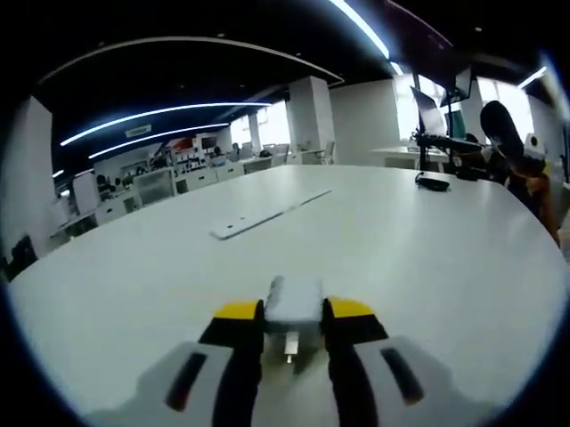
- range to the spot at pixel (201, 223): 35.5 centimetres
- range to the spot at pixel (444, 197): 32.0 centimetres
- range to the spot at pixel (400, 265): 16.4 centimetres
